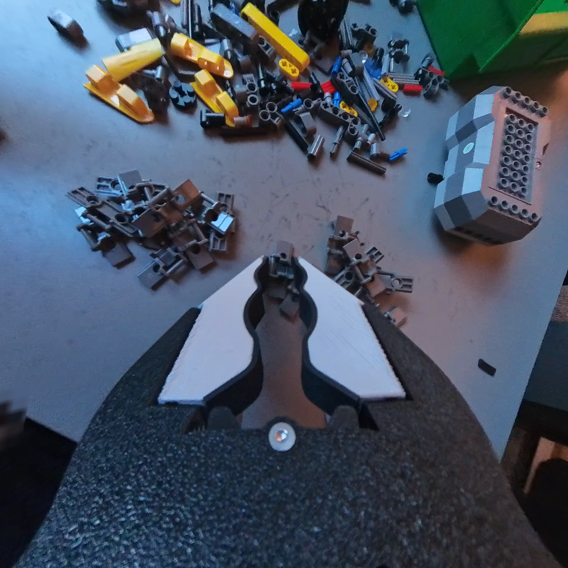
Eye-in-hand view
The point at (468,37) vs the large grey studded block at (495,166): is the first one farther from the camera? yes
